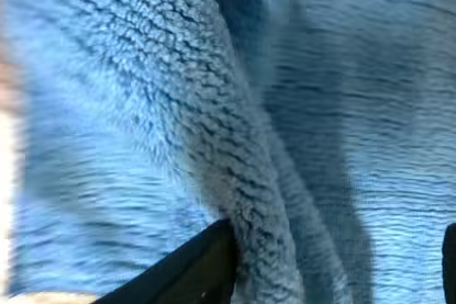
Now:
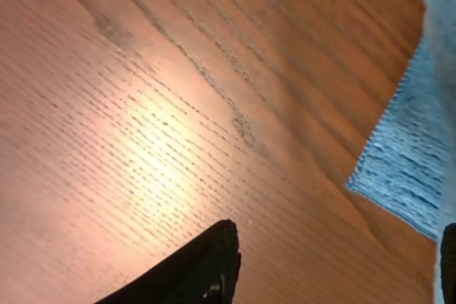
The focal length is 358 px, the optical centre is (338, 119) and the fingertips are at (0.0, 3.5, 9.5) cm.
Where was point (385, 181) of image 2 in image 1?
[76, 264]
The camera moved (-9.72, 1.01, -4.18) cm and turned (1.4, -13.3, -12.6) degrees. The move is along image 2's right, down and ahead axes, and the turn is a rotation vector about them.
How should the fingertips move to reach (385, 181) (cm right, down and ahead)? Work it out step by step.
In image 1: (76, 264)
Lens distortion: small
Without the rotation = (76, 264) rotated by (-1.4, 13.3, 12.6) degrees = (163, 209)
Disparity in x = 163 − 385 = -222 px
Pixels from centre = 163 − 338 = -175 px
Depth = (focal length × move right − pixels from centre × move ahead) ÷ disparity = (358 × (-9.72) − (-175) × (-4.18)) ÷ (-222) = (-3479.76 − 731.5) ÷ (-222) = -4211.26 ÷ (-222) = 19.0 cm
Right of the camera = (x − centre x) × depth ÷ focal length = (385 − 338) × 19.0 ÷ 358 = 2.5 cm
Down from the camera = (y − centre y) × depth ÷ focal length = (181 − 119) × 19.0 ÷ 358 = 3.3 cm
From the fingertips = (right, down, depth) − fingertips = (2.5, 3.3, 19.0) − (0.0, 3.5, 9.5) = (2.5, -0.2, 9.5) cm
Would the fingertips close on that exact spot? no
